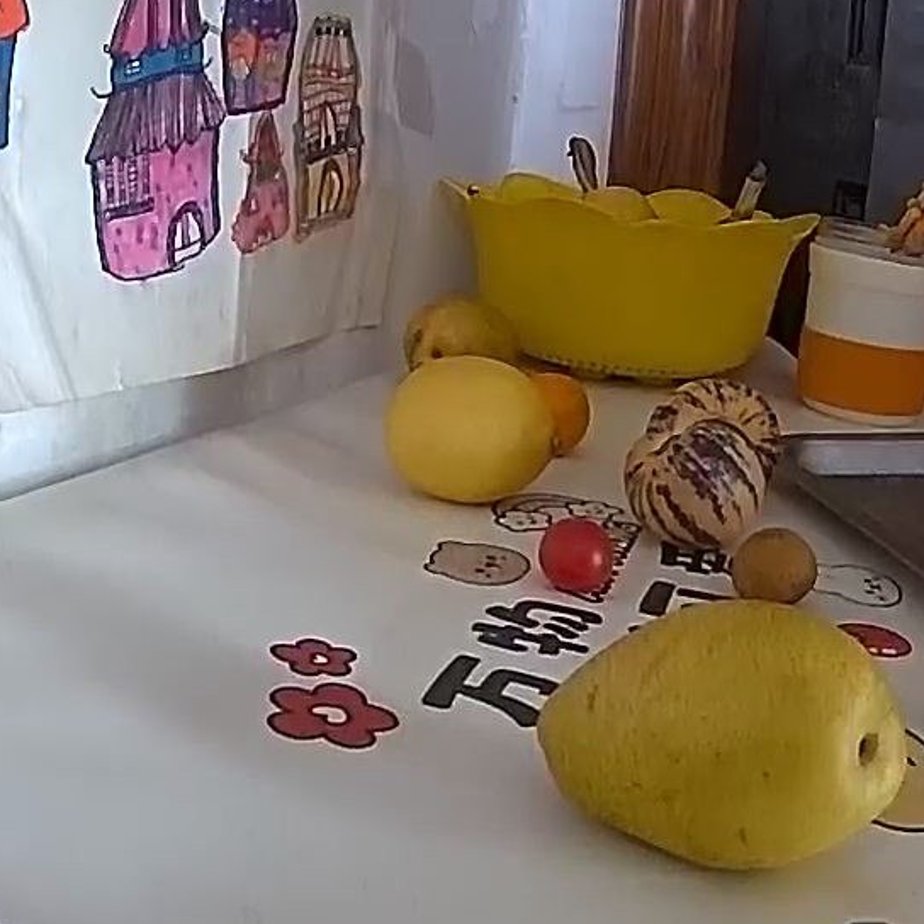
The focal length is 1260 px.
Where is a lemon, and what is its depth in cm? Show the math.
Location: (471, 428)
Edge pixels: (383, 431), (552, 431)
Span in the image = 552 - 383 = 169 px
Actual span ≈ 6.0 cm
Distance from the camera = focal length × actual span / span in the image = 1260 × 6.0 / 169 = 44.7 cm
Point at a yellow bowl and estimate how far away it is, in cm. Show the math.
Location: (624, 292)
Edge pixels: (473, 266), (776, 297)
Span in the image = √((776 - 473)² + (297 - 266)²) = 305 px
Actual span ≈ 16.7 cm
Distance from the camera = focal length × actual span / span in the image = 1260 × 16.7 / 305 = 69.0 cm
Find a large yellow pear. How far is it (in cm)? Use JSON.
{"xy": [726, 734], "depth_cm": 22.6}
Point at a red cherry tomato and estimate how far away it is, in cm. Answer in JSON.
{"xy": [576, 556], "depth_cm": 38.0}
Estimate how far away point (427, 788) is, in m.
0.267
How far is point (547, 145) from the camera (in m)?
0.801
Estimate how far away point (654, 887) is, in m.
0.240
